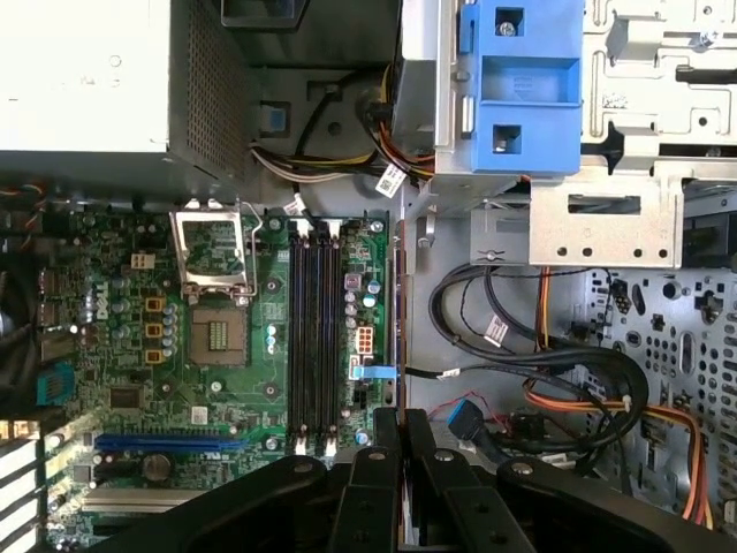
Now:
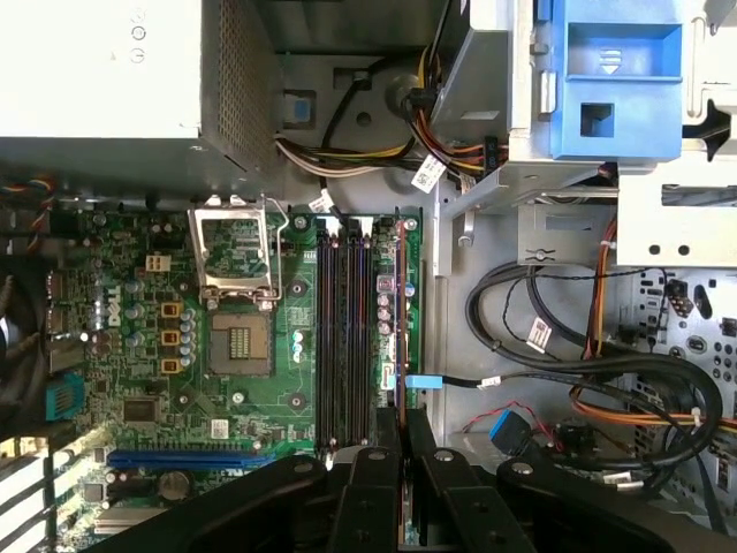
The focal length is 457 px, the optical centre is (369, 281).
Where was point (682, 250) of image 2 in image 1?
[586, 252]
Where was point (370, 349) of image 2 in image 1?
[338, 342]
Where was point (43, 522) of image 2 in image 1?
[34, 501]
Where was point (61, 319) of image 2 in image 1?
[53, 313]
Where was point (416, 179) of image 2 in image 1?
[379, 185]
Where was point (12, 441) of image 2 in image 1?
[6, 424]
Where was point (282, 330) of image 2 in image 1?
[258, 323]
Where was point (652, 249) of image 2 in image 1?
[560, 251]
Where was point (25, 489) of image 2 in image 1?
[18, 469]
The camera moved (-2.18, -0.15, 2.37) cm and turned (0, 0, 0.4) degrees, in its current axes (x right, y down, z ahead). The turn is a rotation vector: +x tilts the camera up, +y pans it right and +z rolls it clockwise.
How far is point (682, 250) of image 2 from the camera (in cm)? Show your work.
Same point in image 1: (586, 252)
Lens distortion: small
With the camera's turn undone = (586, 252) rotated by (0, 0, -0.4) degrees = (586, 250)
Disparity in x = 586 − 682 = -96 px
Pixels from centre = 586 − 369 = 217 px
Depth = (focal length × move right − pixels from centre × move ahead) / disparity = (457 × (-2.18) − 217 × 2.37) / (-96) = (-996.26 − 514.29) / (-96) = -1510.55 / (-96) = 15.7 cm
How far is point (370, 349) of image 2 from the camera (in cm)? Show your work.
Same point in image 1: (338, 342)
Lens distortion: small
With the camera's turn undone = (338, 342) rotated by (0, 0, -0.4) degrees = (338, 342)
Disparity in x = 338 − 370 = -32 px
Pixels from centre = 338 − 369 = -31 px
Depth = (focal length × move right − pixels from centre × move ahead) / disparity = (457 × (-2.18) − (-31) × 2.37) / (-32) = (-996.26 − (-73.47)) / (-32) = -922.79 / (-32) = 28.8 cm
